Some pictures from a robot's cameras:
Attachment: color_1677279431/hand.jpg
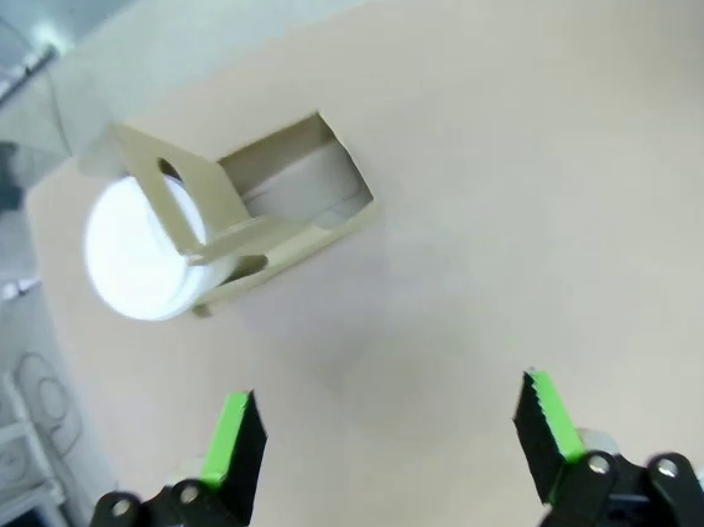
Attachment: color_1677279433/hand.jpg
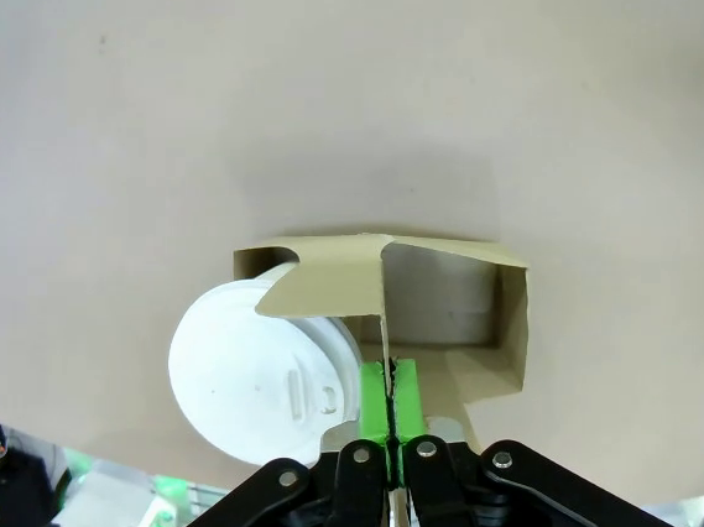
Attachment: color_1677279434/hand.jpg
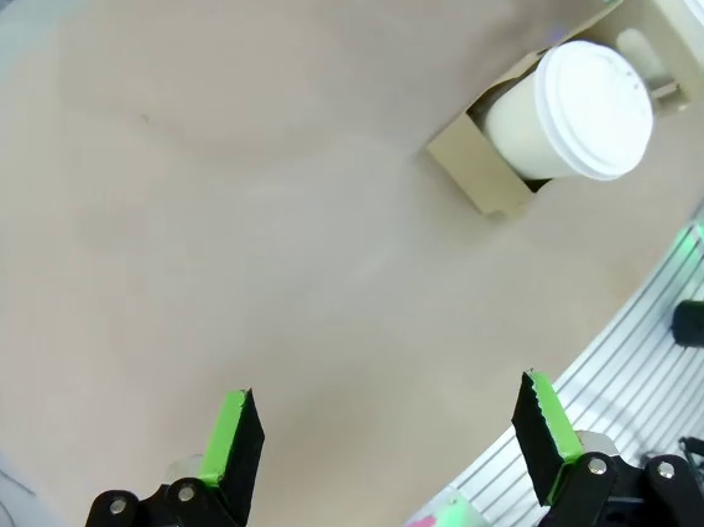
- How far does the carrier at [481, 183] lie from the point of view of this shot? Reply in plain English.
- Close to 0.358 m.
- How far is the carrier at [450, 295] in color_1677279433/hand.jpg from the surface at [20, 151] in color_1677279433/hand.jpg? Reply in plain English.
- Around 0.445 m, point to point.
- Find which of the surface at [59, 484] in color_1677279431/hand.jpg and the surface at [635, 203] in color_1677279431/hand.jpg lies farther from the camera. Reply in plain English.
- The farther one is the surface at [59, 484] in color_1677279431/hand.jpg.
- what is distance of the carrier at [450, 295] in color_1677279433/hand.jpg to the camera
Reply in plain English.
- That's 0.344 m.
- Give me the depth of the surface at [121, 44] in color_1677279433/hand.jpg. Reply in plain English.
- Estimated at 0.337 m.
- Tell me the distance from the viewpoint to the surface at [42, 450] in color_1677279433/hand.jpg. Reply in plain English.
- Somewhere near 1.544 m.
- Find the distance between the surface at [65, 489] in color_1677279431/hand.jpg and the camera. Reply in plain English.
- That's 1.429 m.
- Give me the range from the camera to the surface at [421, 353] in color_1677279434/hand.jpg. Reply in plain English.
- Maybe 0.385 m.
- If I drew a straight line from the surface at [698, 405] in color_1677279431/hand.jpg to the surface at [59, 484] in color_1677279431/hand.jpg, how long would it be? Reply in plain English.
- Roughly 2.043 m.
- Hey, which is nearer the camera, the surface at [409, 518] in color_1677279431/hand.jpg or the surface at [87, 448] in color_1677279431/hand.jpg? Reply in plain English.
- I'd say the surface at [409, 518] in color_1677279431/hand.jpg.
